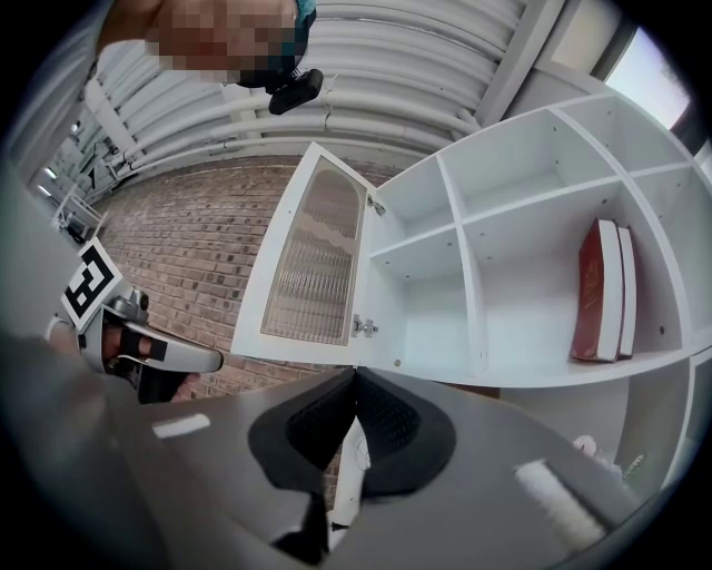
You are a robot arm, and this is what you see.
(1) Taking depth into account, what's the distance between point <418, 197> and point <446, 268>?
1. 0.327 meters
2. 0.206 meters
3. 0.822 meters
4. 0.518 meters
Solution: 1. 0.327 meters
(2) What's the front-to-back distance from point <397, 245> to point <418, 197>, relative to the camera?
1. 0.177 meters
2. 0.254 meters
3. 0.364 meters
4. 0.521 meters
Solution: 1. 0.177 meters
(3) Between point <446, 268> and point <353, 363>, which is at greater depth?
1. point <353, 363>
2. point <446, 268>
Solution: 2. point <446, 268>
